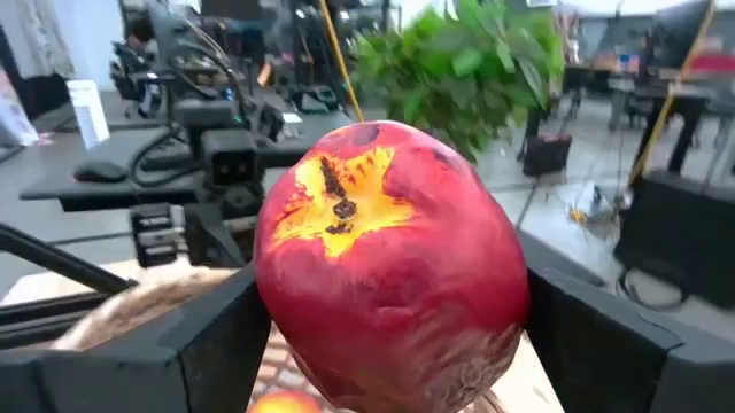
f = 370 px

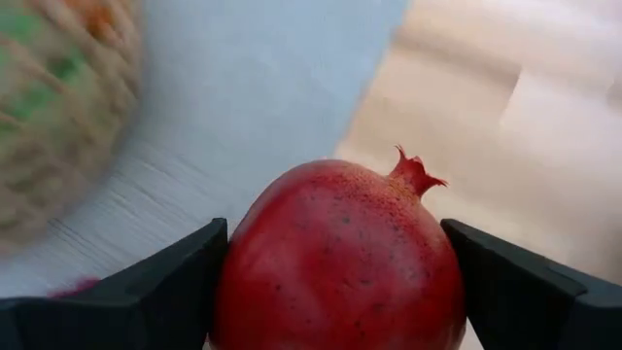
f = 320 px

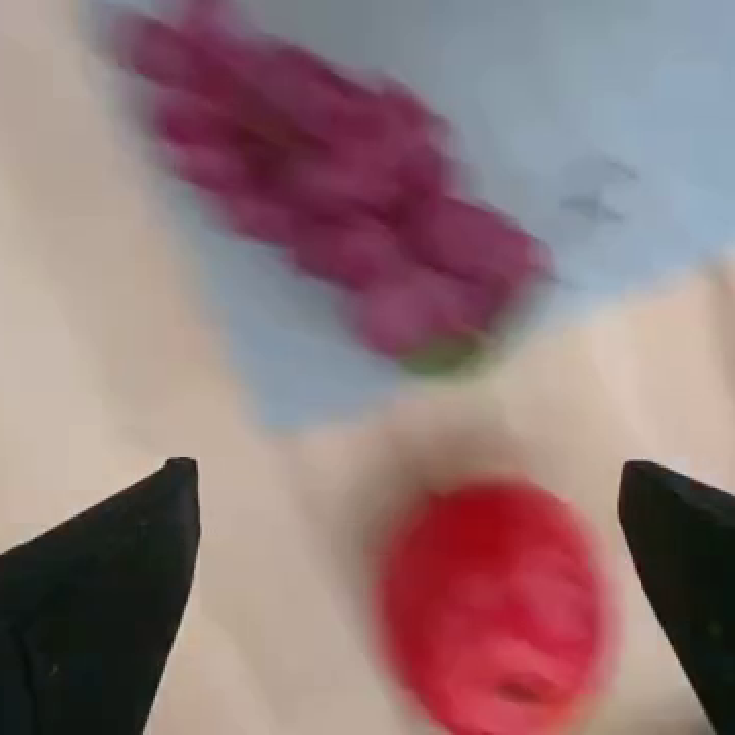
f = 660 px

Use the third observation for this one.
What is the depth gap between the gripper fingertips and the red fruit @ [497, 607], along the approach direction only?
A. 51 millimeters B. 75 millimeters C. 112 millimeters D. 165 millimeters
B. 75 millimeters
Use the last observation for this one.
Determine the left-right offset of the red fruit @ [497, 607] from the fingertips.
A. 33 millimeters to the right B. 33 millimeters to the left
A. 33 millimeters to the right
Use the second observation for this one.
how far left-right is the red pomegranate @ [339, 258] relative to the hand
3 millimeters to the left
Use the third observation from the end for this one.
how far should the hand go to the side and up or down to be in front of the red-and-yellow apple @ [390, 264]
6 millimeters to the left and 19 millimeters up
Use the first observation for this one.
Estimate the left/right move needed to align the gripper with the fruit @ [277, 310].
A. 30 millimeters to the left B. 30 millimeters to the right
A. 30 millimeters to the left
